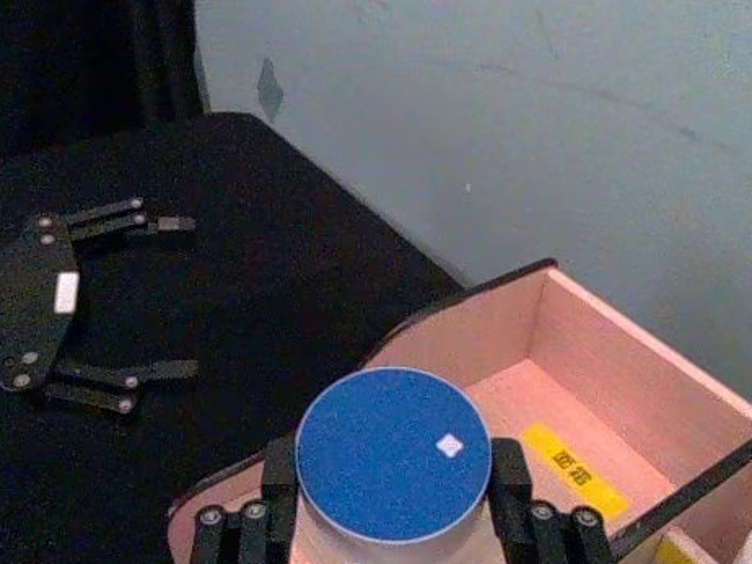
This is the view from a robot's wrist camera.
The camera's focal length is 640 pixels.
the blue lid near (388, 453) aperture needed	0.05m
the blue lid near (388, 453) depth from viewpoint	0.15m
